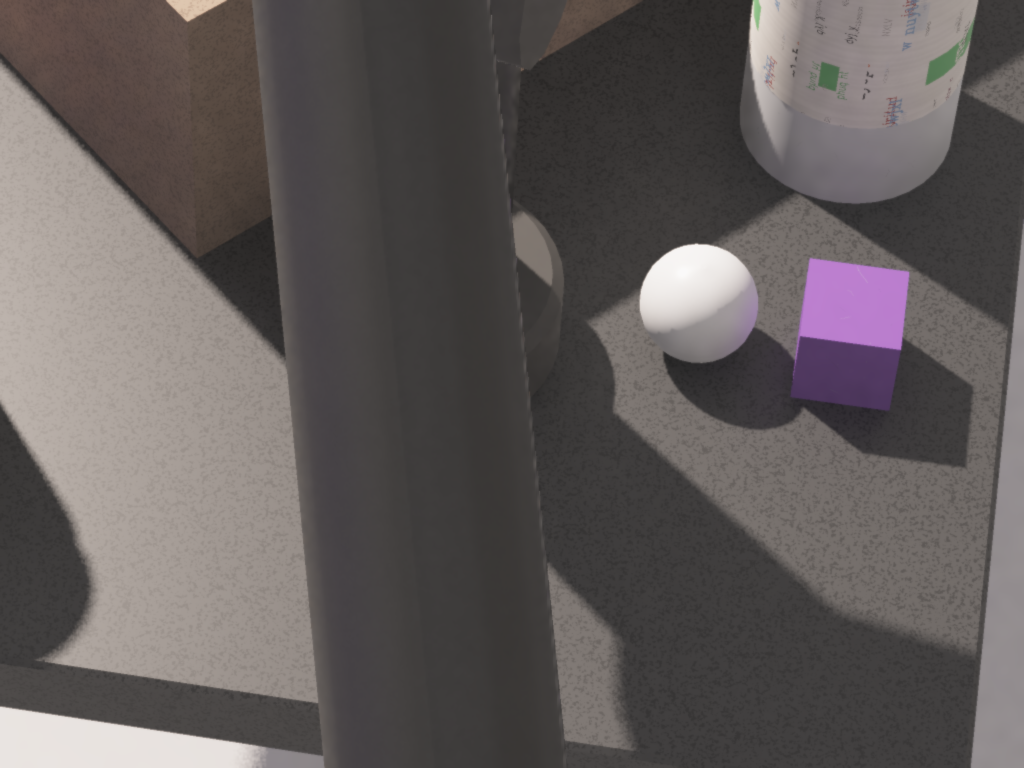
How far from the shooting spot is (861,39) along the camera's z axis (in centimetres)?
130.3

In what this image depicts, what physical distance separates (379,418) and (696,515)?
0.461 m

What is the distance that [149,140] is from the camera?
1326 millimetres

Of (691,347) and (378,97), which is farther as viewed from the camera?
(691,347)

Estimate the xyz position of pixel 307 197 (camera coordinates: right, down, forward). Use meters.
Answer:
(-0.044, -0.040, 0.847)

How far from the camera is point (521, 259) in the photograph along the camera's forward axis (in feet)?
4.280

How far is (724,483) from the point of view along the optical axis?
4.248ft

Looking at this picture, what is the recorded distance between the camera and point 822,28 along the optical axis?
51.40 inches

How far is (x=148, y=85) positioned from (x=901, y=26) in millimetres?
252

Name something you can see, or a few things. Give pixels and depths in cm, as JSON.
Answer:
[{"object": "ball", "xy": [699, 303], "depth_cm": 129.5}]

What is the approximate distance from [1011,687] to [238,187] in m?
0.872

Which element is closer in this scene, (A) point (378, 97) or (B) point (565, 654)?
(A) point (378, 97)

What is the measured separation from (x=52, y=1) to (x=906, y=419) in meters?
0.324

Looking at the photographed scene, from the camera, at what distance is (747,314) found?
1303 mm

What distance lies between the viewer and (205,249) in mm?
1344

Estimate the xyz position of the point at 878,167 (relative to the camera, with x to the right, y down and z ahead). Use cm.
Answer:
(12.7, -7.5, 135.6)

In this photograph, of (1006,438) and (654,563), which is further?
(1006,438)

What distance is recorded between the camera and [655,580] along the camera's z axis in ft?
4.167
